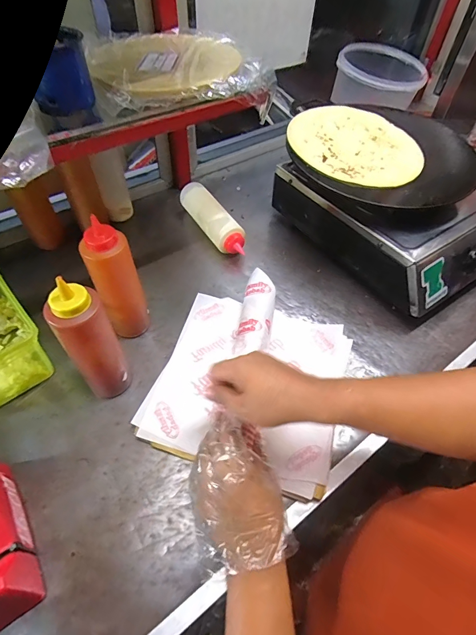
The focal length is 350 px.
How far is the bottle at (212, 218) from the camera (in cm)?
71.6
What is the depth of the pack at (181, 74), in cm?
50.1
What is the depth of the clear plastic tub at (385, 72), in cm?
86.2
